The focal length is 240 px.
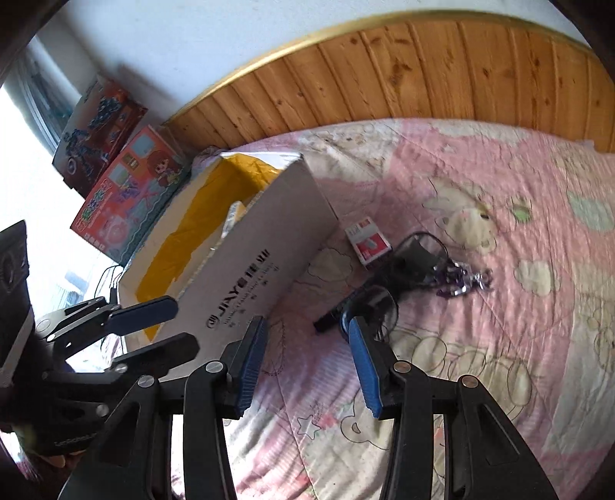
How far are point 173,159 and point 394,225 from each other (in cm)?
87.4

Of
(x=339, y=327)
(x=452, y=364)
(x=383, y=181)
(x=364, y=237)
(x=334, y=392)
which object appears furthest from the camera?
(x=383, y=181)

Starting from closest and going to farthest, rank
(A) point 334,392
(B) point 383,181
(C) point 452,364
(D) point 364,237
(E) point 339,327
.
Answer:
(C) point 452,364 < (A) point 334,392 < (E) point 339,327 < (D) point 364,237 < (B) point 383,181

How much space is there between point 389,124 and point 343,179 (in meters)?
0.177

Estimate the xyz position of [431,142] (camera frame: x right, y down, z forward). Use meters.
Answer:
(0.213, -0.202, 0.329)

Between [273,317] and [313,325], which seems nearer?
[313,325]

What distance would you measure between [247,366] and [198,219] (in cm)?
38.2

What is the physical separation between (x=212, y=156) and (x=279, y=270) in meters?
0.658

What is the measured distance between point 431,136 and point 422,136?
1.8 centimetres

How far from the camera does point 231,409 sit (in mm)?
64

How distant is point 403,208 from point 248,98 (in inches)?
19.96

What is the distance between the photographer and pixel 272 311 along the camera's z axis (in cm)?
29.7

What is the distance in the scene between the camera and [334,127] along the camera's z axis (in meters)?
0.478

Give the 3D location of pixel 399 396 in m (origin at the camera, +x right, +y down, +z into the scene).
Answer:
(0.031, 0.046, 0.066)

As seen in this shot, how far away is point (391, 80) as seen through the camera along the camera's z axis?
1.104 ft

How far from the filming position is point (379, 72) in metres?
0.331

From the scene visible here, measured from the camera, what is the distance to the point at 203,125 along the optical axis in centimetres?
64.7

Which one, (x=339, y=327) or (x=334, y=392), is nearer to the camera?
(x=334, y=392)

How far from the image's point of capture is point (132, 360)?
89mm

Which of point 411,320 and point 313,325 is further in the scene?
point 313,325

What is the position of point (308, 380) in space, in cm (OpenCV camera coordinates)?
(0.1, 12.6, 22.7)

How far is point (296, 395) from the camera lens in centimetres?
22.3

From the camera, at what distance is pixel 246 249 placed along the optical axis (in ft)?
0.759
